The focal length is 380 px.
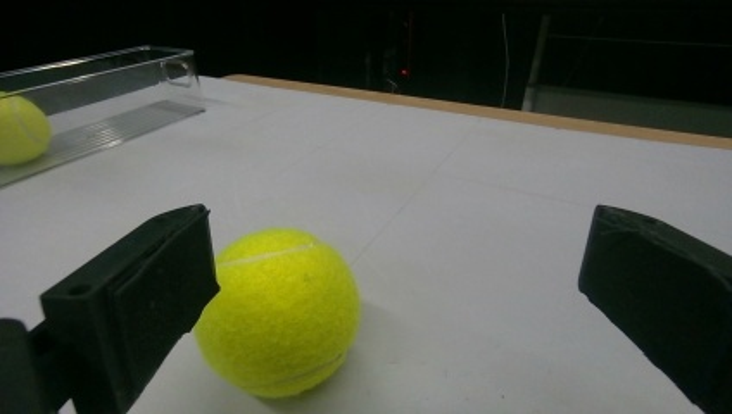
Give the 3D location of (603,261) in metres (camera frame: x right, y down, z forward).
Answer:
(0.054, 0.012, 0.084)

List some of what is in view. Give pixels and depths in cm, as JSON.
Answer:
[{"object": "ball", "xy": [278, 311], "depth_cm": 12.6}]

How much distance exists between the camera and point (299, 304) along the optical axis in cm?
12.8

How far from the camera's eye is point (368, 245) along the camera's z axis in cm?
24.1

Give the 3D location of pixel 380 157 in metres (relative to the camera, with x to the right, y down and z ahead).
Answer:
(0.015, -0.047, 0.348)

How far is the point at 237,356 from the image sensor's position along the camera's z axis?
4.94 inches

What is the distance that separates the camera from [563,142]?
0.365m

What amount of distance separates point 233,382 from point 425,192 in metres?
0.202

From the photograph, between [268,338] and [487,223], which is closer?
[268,338]

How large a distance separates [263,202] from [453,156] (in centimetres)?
17.5

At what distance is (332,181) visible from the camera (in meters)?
0.312

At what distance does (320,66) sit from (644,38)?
1.153m

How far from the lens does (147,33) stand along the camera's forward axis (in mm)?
999

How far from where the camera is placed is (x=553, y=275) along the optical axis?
0.214 metres

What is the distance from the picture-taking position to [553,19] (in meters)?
1.399

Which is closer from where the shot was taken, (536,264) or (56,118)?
(536,264)

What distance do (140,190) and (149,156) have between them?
7.2 centimetres

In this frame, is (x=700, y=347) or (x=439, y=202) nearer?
(x=700, y=347)
